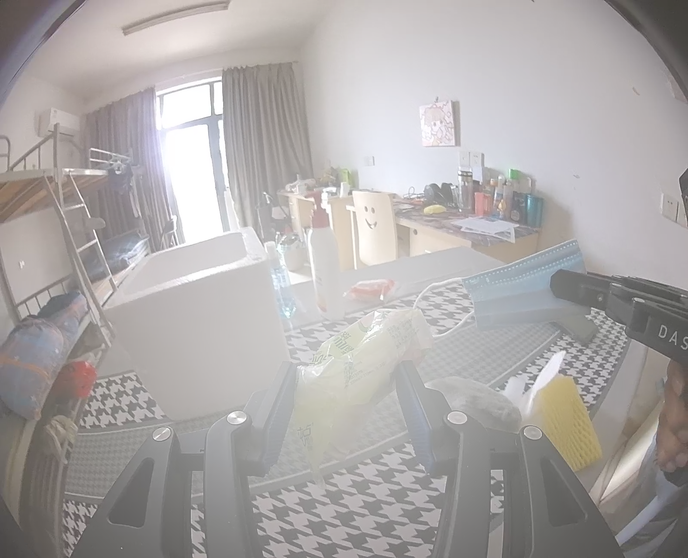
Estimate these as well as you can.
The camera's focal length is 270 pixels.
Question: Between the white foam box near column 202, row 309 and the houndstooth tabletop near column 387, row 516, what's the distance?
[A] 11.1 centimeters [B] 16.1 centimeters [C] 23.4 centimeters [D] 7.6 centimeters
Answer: [C] 23.4 centimeters

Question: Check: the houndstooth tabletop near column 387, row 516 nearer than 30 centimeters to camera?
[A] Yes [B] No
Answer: [A] Yes

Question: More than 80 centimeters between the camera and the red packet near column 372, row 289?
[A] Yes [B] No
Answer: [B] No

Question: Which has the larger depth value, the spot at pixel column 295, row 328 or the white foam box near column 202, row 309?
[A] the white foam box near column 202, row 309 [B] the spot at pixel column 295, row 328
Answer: [B] the spot at pixel column 295, row 328

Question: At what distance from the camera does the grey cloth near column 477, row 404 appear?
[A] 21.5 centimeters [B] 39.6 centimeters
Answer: [A] 21.5 centimeters

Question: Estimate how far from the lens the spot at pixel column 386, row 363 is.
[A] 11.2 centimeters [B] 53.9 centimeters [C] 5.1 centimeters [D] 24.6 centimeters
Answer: [A] 11.2 centimeters

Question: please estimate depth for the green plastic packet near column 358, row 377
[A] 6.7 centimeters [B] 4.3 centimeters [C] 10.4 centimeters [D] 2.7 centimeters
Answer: [C] 10.4 centimeters

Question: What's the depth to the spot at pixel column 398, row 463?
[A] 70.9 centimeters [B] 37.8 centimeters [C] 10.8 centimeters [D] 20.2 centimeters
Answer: [D] 20.2 centimeters

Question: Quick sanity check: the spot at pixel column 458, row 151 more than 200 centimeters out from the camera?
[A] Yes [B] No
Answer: [B] No

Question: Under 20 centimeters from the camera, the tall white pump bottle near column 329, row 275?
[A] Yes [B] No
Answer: [B] No

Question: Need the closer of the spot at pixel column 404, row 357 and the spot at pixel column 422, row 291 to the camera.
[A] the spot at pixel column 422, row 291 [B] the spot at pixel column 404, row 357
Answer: [B] the spot at pixel column 404, row 357

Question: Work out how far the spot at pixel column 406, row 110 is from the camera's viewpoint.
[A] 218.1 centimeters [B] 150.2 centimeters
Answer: [B] 150.2 centimeters

